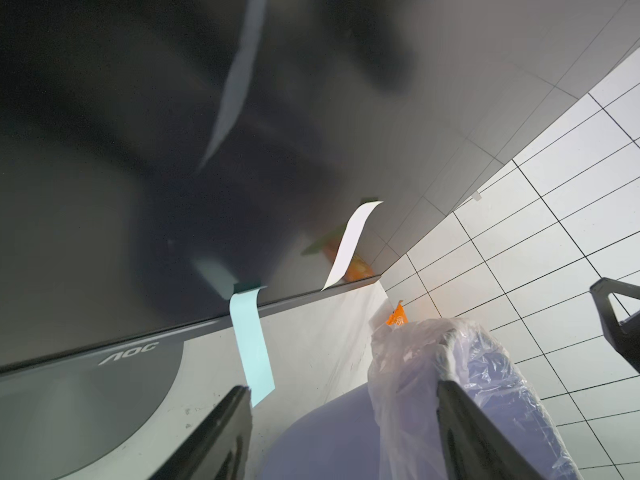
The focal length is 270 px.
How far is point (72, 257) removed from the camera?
8.0 cm

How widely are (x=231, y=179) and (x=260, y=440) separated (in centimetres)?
35.9

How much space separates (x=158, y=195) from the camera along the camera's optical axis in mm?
79

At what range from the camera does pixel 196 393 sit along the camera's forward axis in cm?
31.9

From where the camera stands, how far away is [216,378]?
0.34 meters

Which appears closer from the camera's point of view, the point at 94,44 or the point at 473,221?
the point at 94,44

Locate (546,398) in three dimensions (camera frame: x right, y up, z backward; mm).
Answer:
(498, -325, -572)

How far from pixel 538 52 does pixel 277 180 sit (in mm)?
143

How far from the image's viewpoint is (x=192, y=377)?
12.77 inches

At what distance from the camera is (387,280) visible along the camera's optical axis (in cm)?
77.4

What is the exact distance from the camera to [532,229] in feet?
1.89

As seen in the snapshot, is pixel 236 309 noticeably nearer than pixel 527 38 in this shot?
No

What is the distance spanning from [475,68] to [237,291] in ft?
0.51

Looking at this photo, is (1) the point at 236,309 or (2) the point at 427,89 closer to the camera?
(2) the point at 427,89

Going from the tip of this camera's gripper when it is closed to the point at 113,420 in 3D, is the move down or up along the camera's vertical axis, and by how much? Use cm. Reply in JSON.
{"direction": "down", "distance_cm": 10.5}

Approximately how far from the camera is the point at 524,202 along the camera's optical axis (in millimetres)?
581

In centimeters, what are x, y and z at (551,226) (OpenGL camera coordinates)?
(49.3, 2.8, -55.3)

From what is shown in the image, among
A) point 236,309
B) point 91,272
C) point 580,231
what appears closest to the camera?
point 91,272

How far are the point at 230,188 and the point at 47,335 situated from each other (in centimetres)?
8.4

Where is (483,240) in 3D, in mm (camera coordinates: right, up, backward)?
(396, 0, -635)

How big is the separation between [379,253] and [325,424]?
169 millimetres

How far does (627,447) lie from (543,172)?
0.53 m

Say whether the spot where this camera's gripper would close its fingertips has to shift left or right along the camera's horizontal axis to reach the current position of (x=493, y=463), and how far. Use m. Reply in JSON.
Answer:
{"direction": "right", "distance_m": 0.036}

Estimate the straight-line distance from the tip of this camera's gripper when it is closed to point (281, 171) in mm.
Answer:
76

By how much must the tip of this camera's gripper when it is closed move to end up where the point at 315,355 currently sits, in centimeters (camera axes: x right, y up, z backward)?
(-1.0, -14.0, -38.0)

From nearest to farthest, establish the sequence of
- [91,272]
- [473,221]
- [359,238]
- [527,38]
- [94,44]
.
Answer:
[94,44] → [91,272] → [527,38] → [359,238] → [473,221]

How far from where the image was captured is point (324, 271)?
0.22 meters
